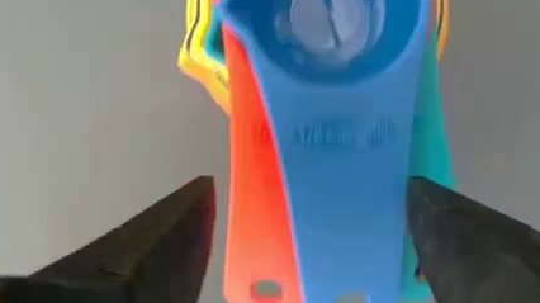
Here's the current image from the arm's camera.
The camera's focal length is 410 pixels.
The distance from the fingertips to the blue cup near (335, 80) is 3.1 centimeters.
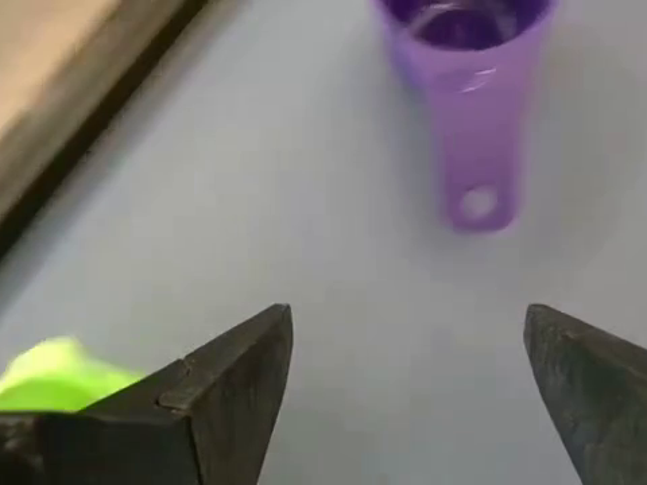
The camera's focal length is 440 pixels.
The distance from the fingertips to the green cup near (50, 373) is 13.0 centimeters.
